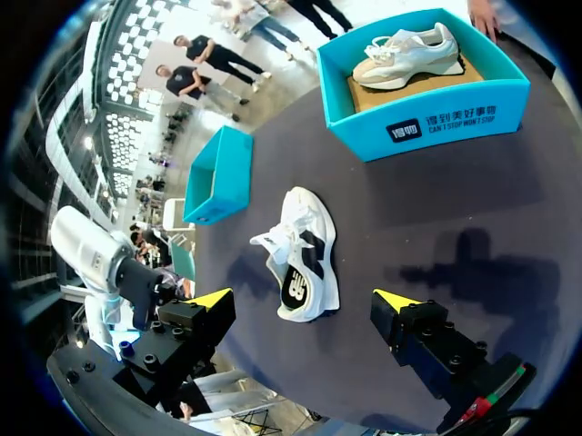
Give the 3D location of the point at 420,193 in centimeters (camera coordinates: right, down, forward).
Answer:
(20.9, -5.3, 29.4)

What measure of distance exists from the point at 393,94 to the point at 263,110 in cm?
238.4

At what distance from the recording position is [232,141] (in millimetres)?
613

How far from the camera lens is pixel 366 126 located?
259 millimetres

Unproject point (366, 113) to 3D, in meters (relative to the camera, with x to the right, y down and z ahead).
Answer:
(0.090, -0.157, 0.231)

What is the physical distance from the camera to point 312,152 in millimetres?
476

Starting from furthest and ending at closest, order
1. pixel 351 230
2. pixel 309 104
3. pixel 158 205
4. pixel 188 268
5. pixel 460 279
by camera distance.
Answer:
1. pixel 158 205
2. pixel 188 268
3. pixel 309 104
4. pixel 351 230
5. pixel 460 279

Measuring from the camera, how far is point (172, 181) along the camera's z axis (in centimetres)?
491.9

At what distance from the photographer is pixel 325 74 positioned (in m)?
0.311

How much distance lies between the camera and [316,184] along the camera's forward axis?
1.486 ft

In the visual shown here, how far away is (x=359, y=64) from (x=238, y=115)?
3086 mm

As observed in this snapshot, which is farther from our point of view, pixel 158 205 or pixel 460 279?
pixel 158 205

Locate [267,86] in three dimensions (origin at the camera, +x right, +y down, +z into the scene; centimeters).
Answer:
(-53.9, -205.8, 231.1)

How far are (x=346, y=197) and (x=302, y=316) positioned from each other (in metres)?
0.255

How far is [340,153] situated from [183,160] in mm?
5815

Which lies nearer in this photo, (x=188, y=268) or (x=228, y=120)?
(x=188, y=268)

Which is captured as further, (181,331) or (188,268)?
(188,268)

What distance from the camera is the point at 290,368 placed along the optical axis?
425mm

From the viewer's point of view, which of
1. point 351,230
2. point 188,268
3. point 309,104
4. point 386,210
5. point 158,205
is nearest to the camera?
point 386,210

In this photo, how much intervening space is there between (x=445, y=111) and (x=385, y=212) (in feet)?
0.706

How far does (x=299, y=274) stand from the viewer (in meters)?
0.358

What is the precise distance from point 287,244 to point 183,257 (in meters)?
1.493

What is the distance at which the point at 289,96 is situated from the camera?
1906 mm
